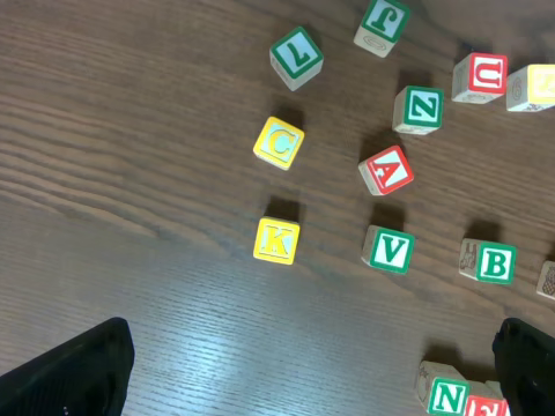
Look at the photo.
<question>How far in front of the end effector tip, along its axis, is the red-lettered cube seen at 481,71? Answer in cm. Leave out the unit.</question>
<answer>23.3</answer>
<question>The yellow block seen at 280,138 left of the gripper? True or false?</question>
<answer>true</answer>
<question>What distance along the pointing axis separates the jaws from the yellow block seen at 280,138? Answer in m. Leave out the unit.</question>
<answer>0.200</answer>
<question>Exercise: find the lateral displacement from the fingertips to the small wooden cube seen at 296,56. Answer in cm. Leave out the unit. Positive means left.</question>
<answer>1.0</answer>
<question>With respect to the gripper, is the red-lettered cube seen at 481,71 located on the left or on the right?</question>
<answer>right</answer>
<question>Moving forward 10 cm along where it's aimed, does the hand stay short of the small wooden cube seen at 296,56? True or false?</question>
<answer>true</answer>
